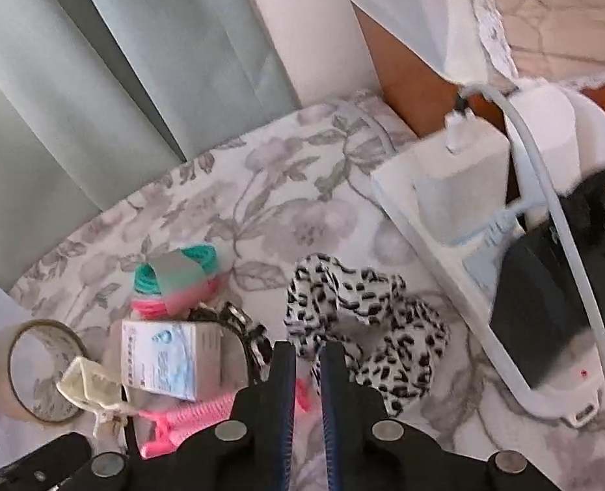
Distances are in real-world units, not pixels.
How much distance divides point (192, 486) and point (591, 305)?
10.5cm

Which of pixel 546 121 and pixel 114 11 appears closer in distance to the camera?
pixel 546 121

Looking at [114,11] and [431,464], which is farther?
[114,11]

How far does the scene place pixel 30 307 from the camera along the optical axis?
1.331 ft

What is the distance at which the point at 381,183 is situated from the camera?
0.811ft

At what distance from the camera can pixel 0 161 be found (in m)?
0.328

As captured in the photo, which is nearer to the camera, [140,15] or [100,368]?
[100,368]

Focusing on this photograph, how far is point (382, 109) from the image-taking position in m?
0.349

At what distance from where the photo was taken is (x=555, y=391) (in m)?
0.141

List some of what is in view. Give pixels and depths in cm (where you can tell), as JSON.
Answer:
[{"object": "grey floral cloth", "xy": [295, 205], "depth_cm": 31.5}, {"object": "cream clip", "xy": [87, 384], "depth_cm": 22.8}, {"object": "leopard-print scrunchie", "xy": [363, 316]}]

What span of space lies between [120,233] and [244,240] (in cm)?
17.7

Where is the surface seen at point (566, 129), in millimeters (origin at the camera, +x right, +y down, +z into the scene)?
(120, -53, 150)

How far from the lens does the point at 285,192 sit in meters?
0.329

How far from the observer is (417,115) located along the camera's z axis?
28.8cm

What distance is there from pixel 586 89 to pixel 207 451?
0.858 feet

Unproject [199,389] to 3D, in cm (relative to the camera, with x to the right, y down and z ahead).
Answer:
(-6.0, 8.5, 22.0)

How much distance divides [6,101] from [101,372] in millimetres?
274

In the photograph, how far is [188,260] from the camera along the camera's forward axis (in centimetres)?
27.5
